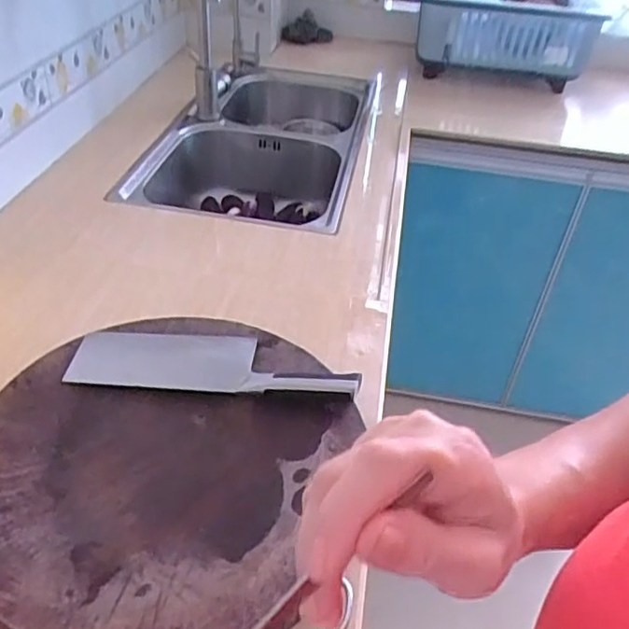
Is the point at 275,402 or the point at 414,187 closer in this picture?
the point at 275,402

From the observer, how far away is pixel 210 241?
882 millimetres

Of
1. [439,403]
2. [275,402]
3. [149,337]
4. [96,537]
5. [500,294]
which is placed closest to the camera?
[96,537]

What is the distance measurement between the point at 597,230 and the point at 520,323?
29.5 cm

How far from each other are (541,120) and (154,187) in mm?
861

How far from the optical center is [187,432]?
0.57 meters

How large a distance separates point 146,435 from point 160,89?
2.746 feet

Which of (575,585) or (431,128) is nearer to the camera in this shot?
(575,585)

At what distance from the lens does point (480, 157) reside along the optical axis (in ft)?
4.08

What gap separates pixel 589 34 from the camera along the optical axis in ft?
4.46

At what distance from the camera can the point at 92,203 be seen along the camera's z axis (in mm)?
936

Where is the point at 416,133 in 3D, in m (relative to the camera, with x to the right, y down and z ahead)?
(0.210, -0.371, 1.255)

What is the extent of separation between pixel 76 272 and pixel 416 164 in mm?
708

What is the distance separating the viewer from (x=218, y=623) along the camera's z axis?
0.44m

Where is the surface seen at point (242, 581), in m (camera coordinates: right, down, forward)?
(-0.055, 0.204, 0.466)

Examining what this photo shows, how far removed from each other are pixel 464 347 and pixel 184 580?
1177 mm

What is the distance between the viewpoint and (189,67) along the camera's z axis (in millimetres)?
1253

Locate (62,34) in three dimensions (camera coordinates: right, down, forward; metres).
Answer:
(-0.469, -0.519, 1.134)

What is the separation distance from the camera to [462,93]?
53.21 inches

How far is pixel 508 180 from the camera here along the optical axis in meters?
1.26

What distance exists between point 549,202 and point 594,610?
1.17 meters

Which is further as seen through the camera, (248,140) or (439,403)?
(439,403)

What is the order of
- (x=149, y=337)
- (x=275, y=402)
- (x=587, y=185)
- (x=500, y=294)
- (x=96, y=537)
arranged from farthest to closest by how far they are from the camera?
1. (x=500, y=294)
2. (x=587, y=185)
3. (x=149, y=337)
4. (x=275, y=402)
5. (x=96, y=537)
